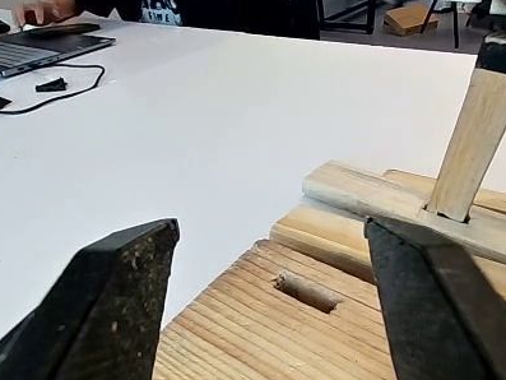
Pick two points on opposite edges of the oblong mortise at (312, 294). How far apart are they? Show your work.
Actual size ≈ 3.8 cm
Edges: (277, 278), (336, 305)
Size in the image = √((336 - 277)² + (305 - 278)²) = 65 px
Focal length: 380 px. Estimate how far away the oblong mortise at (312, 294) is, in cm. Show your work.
Distance = focal length · actual size / size in the image = 380 · 3.8 / 65 = 22.2 cm
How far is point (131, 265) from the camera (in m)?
0.07
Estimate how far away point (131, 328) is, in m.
0.07
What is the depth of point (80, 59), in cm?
75.2
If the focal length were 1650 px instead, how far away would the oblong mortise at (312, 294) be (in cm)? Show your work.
Distance = focal length · actual size / size in the image = 1650 · 3.8 / 65 = 96.5 cm
